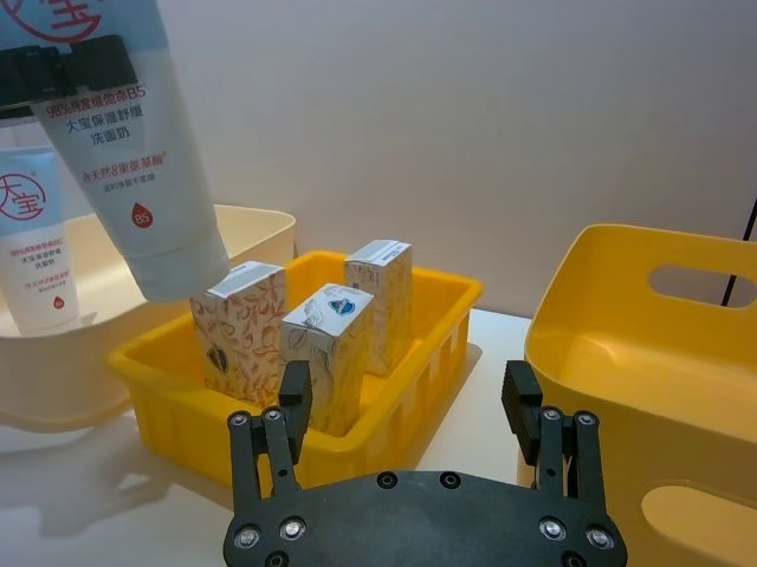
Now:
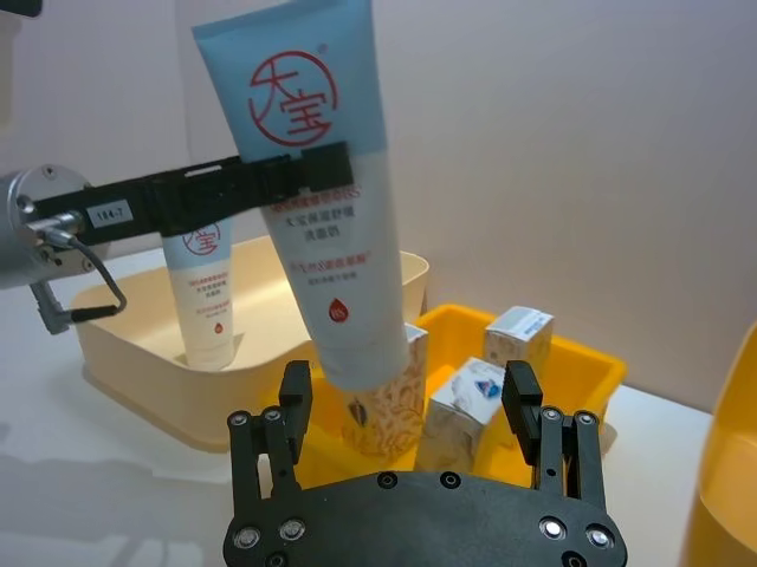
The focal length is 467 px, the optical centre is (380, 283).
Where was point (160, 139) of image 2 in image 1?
out of view
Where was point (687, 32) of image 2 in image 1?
out of view
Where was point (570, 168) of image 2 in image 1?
[418, 106]
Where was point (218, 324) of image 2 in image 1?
[56, 298]
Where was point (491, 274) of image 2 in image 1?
[357, 222]
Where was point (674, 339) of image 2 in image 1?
[525, 261]
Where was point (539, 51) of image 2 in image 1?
out of view
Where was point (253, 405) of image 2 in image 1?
[100, 371]
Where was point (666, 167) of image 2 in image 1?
[500, 98]
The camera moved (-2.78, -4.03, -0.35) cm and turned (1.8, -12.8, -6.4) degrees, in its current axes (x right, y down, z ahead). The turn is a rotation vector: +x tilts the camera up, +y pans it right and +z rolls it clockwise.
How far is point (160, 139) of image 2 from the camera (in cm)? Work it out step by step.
Same point in image 1: out of view, so can't triangulate
Estimated depth ~ 82.4 cm
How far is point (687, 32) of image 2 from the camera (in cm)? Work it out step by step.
Same point in image 1: out of view, so can't triangulate
Estimated depth ~ 37.7 cm
